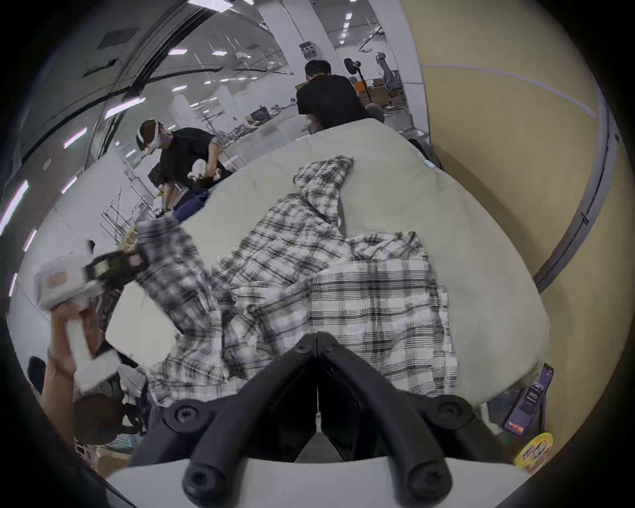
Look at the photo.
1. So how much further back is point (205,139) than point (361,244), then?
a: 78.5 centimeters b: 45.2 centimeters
a
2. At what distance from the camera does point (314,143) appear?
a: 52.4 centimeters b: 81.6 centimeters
b
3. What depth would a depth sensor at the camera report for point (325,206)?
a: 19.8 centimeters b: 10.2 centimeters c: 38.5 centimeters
c
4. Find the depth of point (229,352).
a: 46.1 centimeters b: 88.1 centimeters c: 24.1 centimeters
c
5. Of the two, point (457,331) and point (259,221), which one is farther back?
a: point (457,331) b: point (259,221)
b
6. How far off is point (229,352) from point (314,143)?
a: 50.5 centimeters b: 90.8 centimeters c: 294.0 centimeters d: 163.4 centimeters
b
